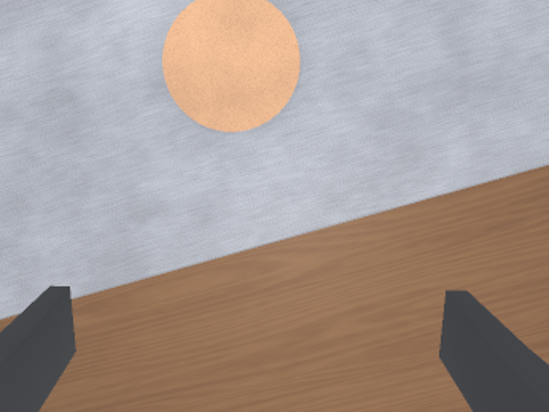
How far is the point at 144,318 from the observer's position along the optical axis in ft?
3.684

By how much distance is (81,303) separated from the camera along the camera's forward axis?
1105 mm

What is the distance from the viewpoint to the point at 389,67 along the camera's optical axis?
317mm

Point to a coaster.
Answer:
(231, 61)

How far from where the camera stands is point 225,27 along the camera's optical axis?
301 millimetres

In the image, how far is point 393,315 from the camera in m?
1.141

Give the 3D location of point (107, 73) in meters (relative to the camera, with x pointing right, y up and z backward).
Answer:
(-0.111, 0.087, -0.310)

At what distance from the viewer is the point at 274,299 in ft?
3.672

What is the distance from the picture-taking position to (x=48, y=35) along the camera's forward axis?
0.301 meters

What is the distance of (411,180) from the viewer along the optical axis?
34.0 centimetres

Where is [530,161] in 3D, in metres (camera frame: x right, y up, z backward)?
(0.171, 0.031, -0.339)
